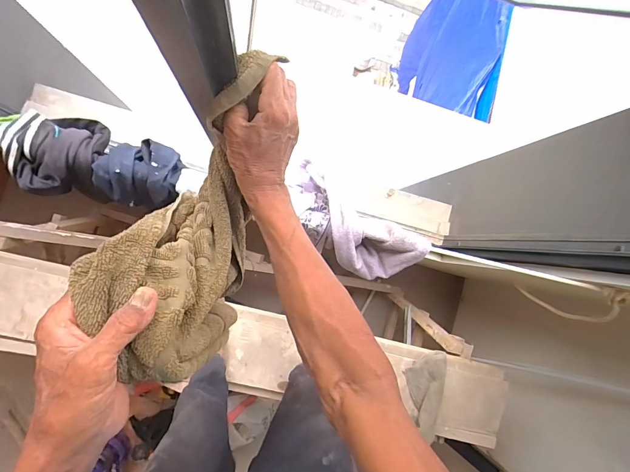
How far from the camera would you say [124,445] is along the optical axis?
5.957 ft

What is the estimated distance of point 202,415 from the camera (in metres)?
0.692

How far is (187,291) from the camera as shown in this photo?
0.293m

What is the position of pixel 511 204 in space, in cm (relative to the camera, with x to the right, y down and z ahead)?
(58.4, -9.5, 102.5)

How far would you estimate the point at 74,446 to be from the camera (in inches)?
9.02

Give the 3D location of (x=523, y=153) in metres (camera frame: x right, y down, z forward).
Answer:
(0.621, -0.245, 1.024)

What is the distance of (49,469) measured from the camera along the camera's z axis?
22.5 centimetres

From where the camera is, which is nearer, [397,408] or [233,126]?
[397,408]

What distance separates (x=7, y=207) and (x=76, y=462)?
2097 mm

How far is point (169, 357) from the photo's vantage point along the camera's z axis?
273mm

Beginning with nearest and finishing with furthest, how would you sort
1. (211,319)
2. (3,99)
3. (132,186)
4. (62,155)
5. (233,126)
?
(233,126)
(211,319)
(62,155)
(132,186)
(3,99)

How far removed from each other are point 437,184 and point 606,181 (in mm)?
807

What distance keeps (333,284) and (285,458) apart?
1.127 feet

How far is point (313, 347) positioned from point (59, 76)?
4.679ft

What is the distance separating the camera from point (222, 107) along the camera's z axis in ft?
1.094

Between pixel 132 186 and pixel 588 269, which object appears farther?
pixel 132 186

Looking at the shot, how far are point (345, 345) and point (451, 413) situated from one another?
43.72 inches

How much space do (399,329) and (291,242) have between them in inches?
63.40

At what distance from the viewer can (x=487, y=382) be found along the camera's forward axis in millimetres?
1225

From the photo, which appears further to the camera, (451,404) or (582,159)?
(451,404)

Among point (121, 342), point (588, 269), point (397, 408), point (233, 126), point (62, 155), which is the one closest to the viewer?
point (121, 342)

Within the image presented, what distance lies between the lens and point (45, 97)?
118.2 cm

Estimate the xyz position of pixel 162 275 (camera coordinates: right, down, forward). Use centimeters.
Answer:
(-13.0, 3.4, 29.4)
